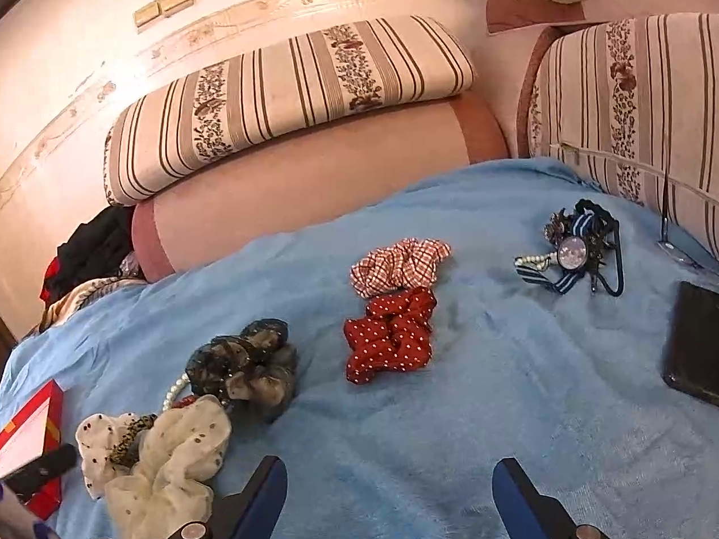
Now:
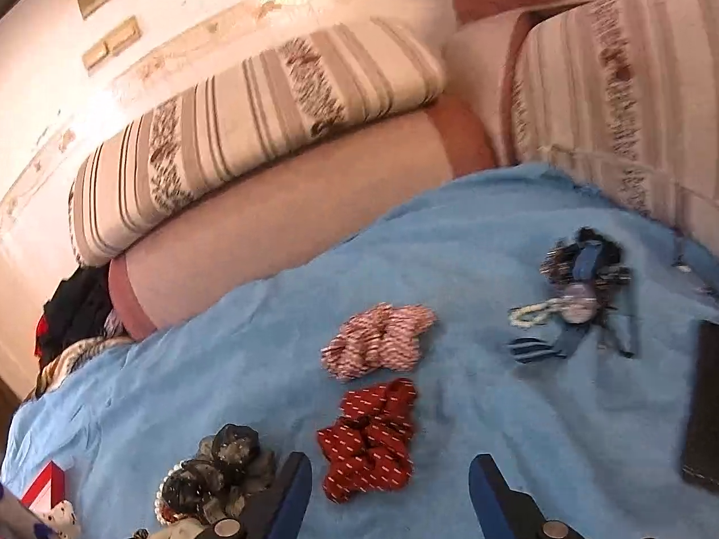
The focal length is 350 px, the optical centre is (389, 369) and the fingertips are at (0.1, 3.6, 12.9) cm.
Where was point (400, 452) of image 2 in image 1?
[422, 338]
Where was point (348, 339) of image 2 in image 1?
[377, 258]
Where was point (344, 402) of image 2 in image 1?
[371, 303]
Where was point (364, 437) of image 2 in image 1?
[390, 326]
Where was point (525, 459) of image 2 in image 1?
[530, 354]
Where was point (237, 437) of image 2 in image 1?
[267, 325]
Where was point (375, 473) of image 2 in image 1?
[399, 352]
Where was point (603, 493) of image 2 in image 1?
[601, 380]
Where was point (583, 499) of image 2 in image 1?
[583, 382]
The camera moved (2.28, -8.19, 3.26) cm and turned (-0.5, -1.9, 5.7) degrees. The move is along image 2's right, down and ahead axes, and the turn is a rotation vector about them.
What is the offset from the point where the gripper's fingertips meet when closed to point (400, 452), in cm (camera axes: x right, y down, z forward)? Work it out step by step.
Match in image 1: (422, 338)
Lens distortion: small
With the camera's turn undone = (422, 338) rotated by (0.5, 1.9, -5.7) degrees = (430, 331)
Parallax in y = 331 − 452 = -121 px
Pixels from centre = 331 − 369 = -38 px
Depth = (focal length × move down − pixels from centre × move ahead) / parallax = (350 × (-8.19) − (-38) × 3.26) / (-121) = (-2866.5 − (-123.88)) / (-121) = -2742.62 / (-121) = 22.7 cm
Right of the camera = (x − centre x) × depth / focal length = (400 − 389) × 22.7 / 350 = 0.7 cm
Down from the camera = (y − centre y) × depth / focal length = (452 − 369) × 22.7 / 350 = 5.4 cm
From the fingertips = (right, down, depth) − fingertips = (0.7, 5.4, 22.7) − (0.1, 3.6, 12.9) = (0.6, 1.8, 9.8) cm
Between the fingers? no
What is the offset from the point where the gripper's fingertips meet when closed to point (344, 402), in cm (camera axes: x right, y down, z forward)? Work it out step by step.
Match in image 1: (371, 303)
Lens distortion: small
With the camera's turn undone = (371, 303) rotated by (0.5, 1.9, -5.7) degrees = (376, 301)
Parallax in y = 301 − 402 = -101 px
Pixels from centre = 301 − 369 = -68 px
Depth = (focal length × move down − pixels from centre × move ahead) / parallax = (350 × (-8.19) − (-68) × 3.26) / (-101) = (-2866.5 − (-221.68)) / (-101) = -2644.82 / (-101) = 26.2 cm
Right of the camera = (x − centre x) × depth / focal length = (344 − 389) × 26.2 / 350 = -3.4 cm
Down from the camera = (y − centre y) × depth / focal length = (402 − 369) × 26.2 / 350 = 2.5 cm
From the fingertips = (right, down, depth) − fingertips = (-3.4, 2.5, 26.2) − (0.1, 3.6, 12.9) = (-3.5, -1.1, 13.3) cm
Between the fingers? no
